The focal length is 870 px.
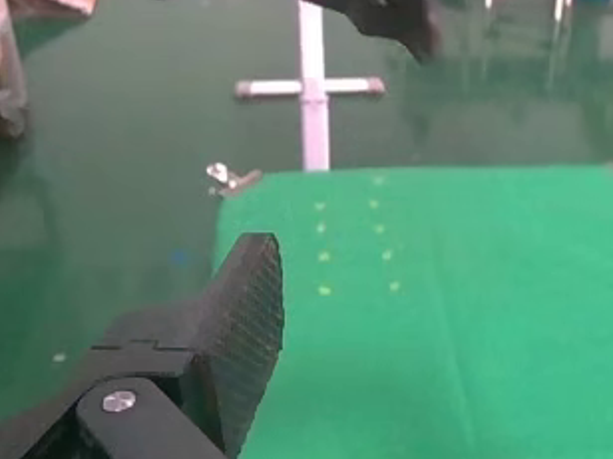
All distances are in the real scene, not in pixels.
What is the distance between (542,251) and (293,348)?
1.154 feet

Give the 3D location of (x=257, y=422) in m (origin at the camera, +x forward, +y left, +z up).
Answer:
(0.914, 0.044, -0.195)

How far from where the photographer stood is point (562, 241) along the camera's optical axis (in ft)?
3.70

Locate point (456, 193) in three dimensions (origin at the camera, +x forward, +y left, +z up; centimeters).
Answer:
(125.5, -22.0, 5.2)

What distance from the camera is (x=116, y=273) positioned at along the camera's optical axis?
236.5 centimetres

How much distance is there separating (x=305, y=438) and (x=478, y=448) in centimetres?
17.2

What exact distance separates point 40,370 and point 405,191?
1.14 m

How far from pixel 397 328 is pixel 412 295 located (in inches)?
2.61

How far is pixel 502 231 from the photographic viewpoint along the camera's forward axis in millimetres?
1163

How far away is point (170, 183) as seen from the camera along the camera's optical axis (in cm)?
273.1

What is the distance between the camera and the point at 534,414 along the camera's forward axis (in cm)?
87.7

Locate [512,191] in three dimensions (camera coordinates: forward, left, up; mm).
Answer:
(1243, -301, 55)

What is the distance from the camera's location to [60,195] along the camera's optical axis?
2.72 m

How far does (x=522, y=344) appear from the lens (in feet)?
3.18

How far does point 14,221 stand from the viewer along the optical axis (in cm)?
261.6

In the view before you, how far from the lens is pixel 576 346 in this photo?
954 millimetres
